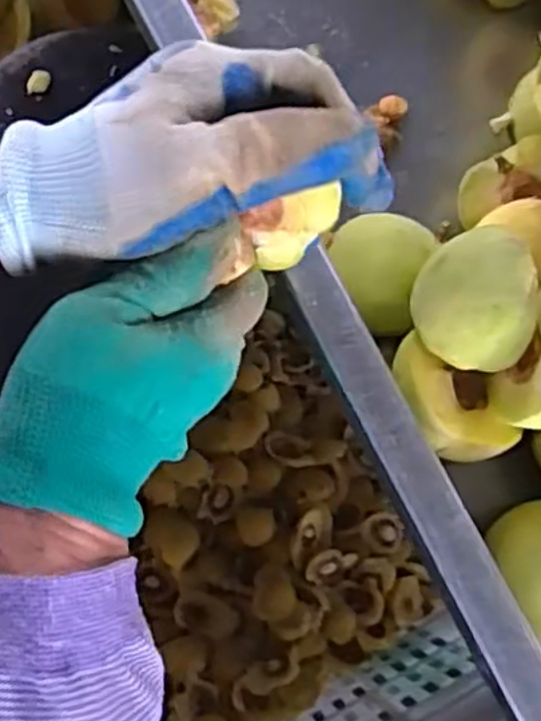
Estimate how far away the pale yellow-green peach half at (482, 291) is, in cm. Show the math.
Edge pixels: (477, 226), (477, 372)
Actual size ≈ 5.6 cm
Apparent size = 372 - 226 = 146 px
Focal length ≈ 820 px
Depth = focal length × actual size / apparent size = 820 × 5.6 / 146 = 31.5 cm
